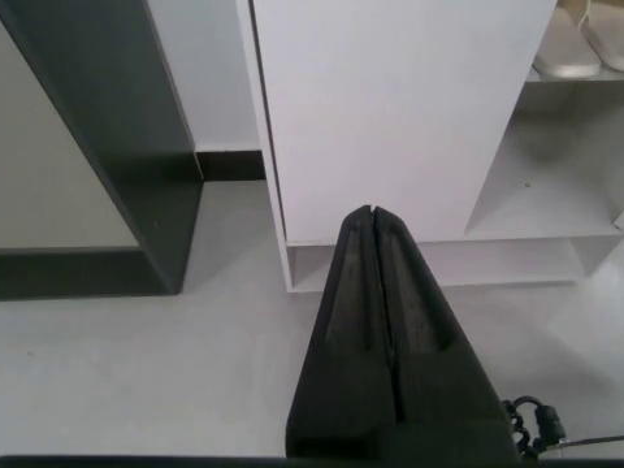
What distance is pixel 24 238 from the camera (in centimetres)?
59.8

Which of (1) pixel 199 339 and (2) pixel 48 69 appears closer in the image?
(2) pixel 48 69

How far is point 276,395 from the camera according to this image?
0.626 metres

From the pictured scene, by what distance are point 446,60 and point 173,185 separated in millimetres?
499

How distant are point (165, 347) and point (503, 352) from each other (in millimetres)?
540

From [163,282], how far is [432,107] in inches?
19.24

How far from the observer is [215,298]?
73.2 centimetres

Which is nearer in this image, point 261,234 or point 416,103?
point 416,103

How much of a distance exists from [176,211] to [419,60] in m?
0.489

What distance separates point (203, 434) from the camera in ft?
1.958

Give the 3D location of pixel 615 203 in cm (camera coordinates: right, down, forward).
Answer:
(45.6, -4.6, 60.5)

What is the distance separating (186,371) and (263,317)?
0.463 ft

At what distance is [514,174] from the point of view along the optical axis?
67.6 cm

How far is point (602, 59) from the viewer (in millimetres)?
471

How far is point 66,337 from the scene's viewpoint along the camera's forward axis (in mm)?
698

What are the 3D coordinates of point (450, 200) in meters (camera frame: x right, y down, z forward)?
(0.184, -0.044, 0.553)

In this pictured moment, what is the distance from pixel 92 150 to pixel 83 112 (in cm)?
4.1

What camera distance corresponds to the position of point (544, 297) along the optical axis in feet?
2.335

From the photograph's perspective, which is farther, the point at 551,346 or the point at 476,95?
the point at 551,346

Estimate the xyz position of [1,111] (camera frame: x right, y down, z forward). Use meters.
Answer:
(-0.308, -0.122, 0.439)

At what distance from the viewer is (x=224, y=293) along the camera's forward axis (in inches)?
29.07
